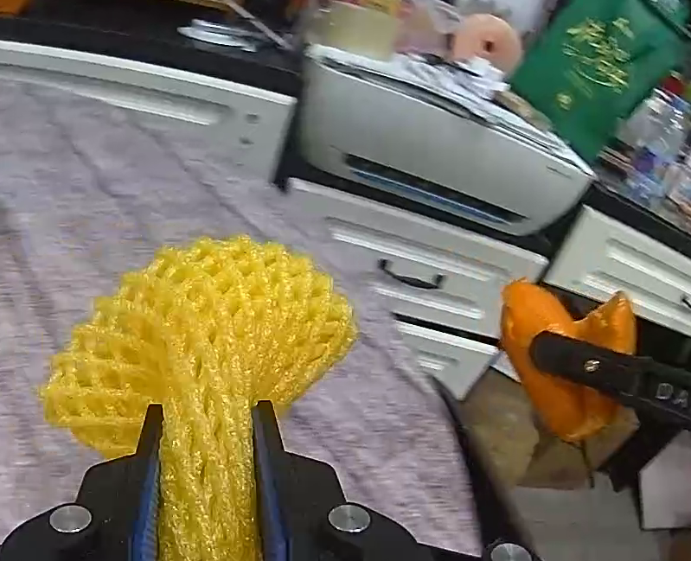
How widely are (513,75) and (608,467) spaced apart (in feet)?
3.855

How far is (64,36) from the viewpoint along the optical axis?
1.822ft

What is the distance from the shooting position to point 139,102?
0.607 metres

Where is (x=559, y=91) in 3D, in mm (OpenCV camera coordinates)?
(363, -299, 783)

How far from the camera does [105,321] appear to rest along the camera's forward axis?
0.414 ft

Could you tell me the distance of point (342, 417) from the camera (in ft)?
0.833

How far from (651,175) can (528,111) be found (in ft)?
0.969

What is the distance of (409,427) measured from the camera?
26.6cm

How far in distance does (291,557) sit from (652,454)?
5.295 ft

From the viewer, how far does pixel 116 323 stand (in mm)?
125

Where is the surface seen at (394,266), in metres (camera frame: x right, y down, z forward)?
(0.075, -0.020, 0.797)

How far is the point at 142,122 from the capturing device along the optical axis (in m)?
0.449

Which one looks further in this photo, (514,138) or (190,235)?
(514,138)

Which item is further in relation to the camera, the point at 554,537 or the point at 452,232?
the point at 554,537

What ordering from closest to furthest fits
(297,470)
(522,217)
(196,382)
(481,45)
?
(297,470) < (196,382) < (522,217) < (481,45)

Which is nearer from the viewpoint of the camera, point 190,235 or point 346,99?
point 190,235

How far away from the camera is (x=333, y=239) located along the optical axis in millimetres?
760

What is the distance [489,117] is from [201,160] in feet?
1.264

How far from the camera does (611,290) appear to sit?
87.2 centimetres

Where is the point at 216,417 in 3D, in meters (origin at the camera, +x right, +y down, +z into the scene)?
(-0.026, 0.029, 0.106)

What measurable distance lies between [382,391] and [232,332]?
0.168 meters

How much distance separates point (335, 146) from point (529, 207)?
29.0 centimetres

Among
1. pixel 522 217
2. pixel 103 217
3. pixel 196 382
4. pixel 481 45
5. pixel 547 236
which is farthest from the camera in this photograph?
pixel 481 45
